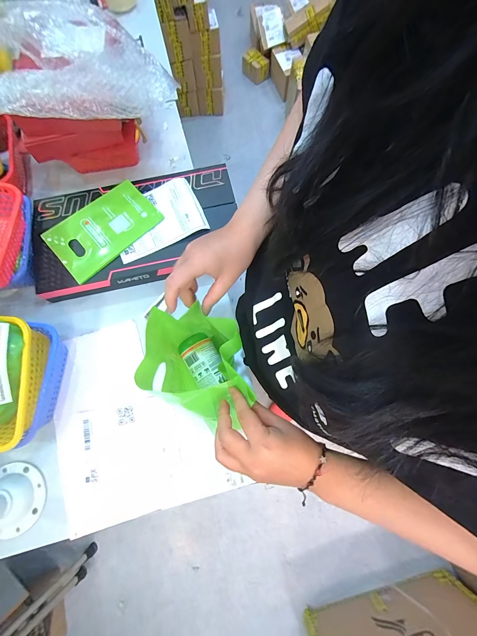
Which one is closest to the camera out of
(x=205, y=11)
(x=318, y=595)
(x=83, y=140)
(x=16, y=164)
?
(x=83, y=140)

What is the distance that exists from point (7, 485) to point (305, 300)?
25.95 inches

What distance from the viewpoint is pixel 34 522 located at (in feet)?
1.690

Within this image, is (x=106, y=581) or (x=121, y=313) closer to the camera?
(x=121, y=313)

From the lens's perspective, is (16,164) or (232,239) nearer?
(232,239)

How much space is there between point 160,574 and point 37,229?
4.569 feet

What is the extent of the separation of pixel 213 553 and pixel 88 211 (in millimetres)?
1350

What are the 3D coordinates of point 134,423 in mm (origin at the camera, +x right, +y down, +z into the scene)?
(-212, 216, 552)

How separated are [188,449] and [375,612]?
108.9 cm

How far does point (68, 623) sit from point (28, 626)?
351 millimetres

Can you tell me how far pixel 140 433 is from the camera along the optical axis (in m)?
0.546

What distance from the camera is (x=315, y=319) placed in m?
0.224

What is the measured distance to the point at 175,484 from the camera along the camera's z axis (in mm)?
512

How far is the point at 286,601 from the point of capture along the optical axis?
1.070m

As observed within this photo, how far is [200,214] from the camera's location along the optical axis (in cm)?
60.8

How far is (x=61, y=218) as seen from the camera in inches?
24.53

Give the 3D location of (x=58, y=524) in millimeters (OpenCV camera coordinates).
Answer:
(-339, 390, 513)

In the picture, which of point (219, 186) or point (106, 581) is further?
point (106, 581)

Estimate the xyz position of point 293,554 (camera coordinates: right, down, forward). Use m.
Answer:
(0.227, 0.970, 1.114)

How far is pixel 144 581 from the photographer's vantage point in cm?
114.9

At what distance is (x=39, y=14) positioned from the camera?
50.1 cm

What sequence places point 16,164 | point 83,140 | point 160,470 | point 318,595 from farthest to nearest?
point 318,595 > point 16,164 > point 83,140 > point 160,470

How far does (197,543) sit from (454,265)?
1.436 m
